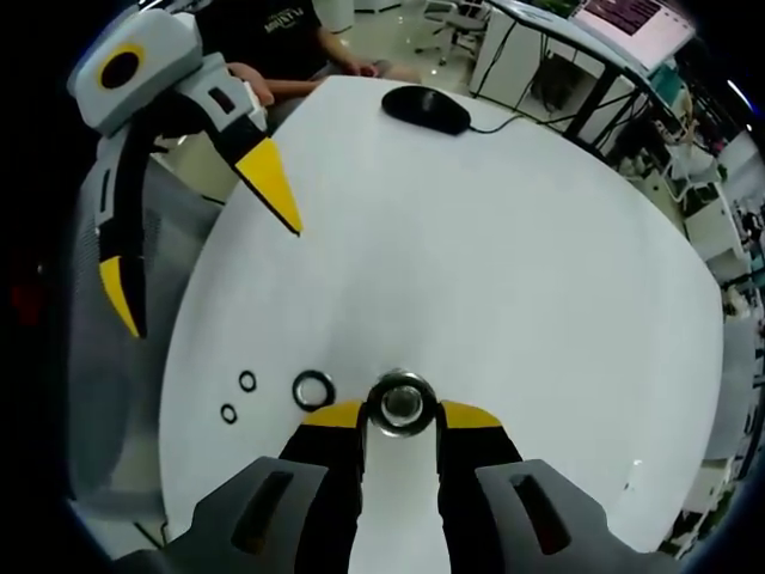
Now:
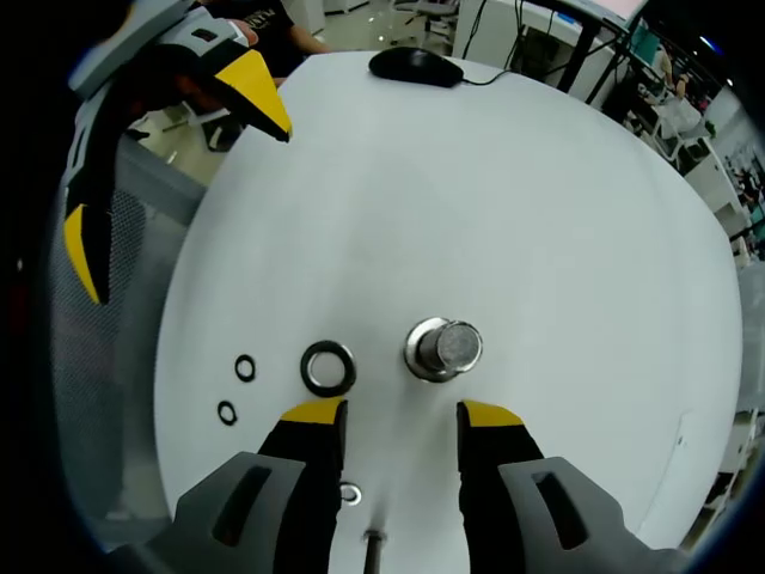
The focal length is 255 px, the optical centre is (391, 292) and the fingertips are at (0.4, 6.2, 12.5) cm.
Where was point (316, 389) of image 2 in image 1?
[303, 405]
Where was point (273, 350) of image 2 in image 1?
[272, 369]
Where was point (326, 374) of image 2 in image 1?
[312, 395]
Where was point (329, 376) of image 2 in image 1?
[314, 397]
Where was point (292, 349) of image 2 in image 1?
[287, 371]
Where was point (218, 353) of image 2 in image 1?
[224, 366]
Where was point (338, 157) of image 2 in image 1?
[340, 208]
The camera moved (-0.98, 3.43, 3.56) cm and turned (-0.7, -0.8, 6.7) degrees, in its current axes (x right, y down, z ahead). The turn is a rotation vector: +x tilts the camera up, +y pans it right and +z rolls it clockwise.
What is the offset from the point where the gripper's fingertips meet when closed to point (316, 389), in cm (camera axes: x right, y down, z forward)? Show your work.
Same point in image 1: (303, 405)
Lens distortion: too large to triangulate
Depth by eye ≈ 14.0 cm
Right of the camera ≈ -4.5 cm
Down from the camera ≈ 5.8 cm
Offset = (right, down, depth) - fingertips = (-4.5, 5.8, 14.0) - (0.4, 6.2, 12.5) = (-4.9, -0.4, 1.5) cm
Between the fingers? maybe
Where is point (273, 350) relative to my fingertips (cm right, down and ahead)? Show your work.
Same point in image 1: (272, 369)
Lens distortion: too large to triangulate
Depth by eye ≈ 14.7 cm
Right of the camera ≈ -7.5 cm
Down from the camera ≈ 3.7 cm
Offset = (right, down, depth) - fingertips = (-7.5, 3.7, 14.7) - (0.4, 6.2, 12.5) = (-7.9, -2.5, 2.2) cm
Between the fingers? no
